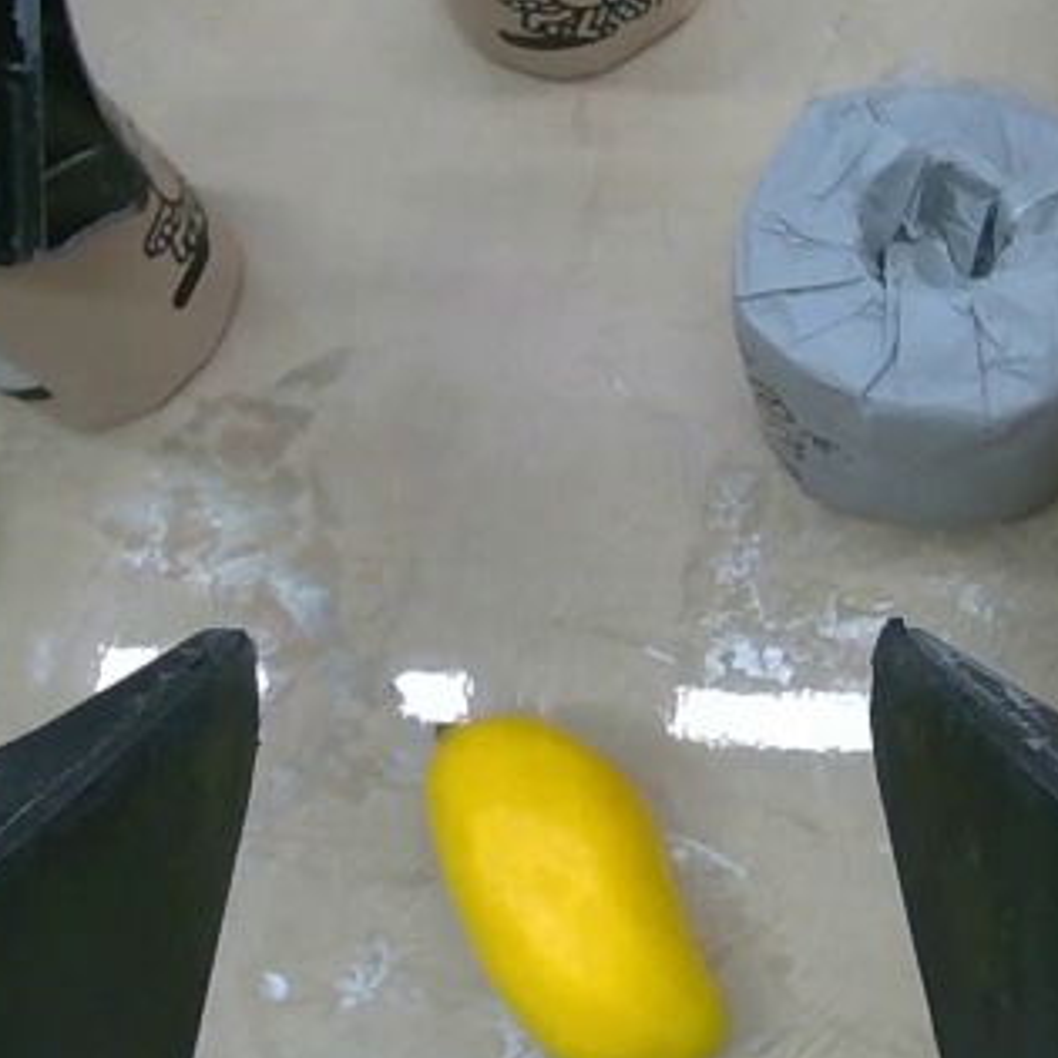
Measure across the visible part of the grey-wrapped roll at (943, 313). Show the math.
Real size ≈ 13.1 cm
Endpoints: (943, 89), (943, 522)
Size in pixels = 522 - 89 = 433 px
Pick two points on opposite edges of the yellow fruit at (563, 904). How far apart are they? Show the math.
Real size ≈ 6.1 cm
Endpoints: (471, 940), (665, 865)
Size in pixels = √((665 - 471)² + (940 - 865)²) = 208 px
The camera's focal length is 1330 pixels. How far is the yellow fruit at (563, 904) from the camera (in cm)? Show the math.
Distance from the camera = focal length · real size / size in pixels = 1330 · 6.1 / 208 = 39.0 cm
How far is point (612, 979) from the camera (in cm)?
37.0
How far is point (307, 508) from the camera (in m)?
0.490
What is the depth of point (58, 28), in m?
0.357
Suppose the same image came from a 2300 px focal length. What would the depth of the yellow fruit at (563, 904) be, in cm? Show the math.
Distance from the camera = focal length · real size / size in pixels = 2300 · 6.1 / 208 = 67.5 cm
